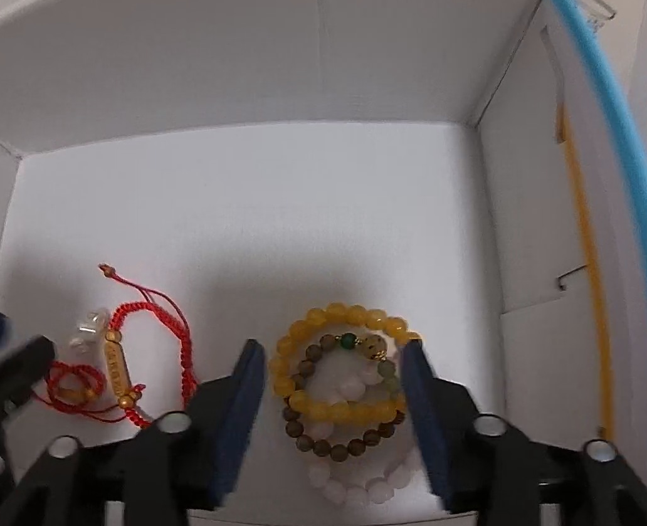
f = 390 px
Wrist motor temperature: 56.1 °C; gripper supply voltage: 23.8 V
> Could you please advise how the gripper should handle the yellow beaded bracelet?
Grip it gently and lift slowly so the beads are not strained or snagged on the other bracelets.
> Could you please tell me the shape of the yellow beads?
Round, like small balls
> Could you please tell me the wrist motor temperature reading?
56.1 °C
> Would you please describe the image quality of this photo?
Slightly soft and grainy
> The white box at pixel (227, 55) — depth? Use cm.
15.9
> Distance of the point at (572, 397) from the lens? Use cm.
11.4
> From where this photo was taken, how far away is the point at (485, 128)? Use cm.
19.5
